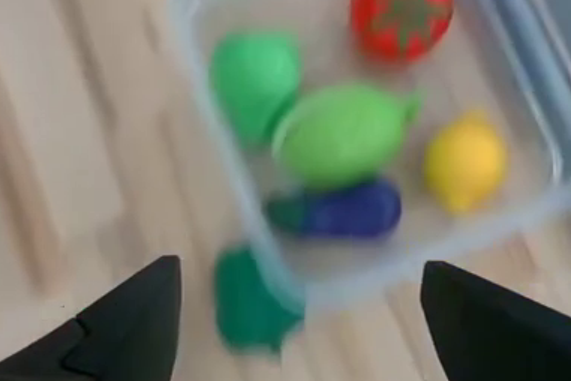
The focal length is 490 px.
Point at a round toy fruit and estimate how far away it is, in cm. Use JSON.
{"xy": [340, 132], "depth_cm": 24.6}
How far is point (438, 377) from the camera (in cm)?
27.8
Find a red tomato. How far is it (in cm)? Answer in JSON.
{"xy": [400, 5], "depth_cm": 25.4}
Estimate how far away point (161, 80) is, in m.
0.290
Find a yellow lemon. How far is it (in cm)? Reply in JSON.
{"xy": [468, 155], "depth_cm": 25.6}
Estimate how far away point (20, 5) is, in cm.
29.0
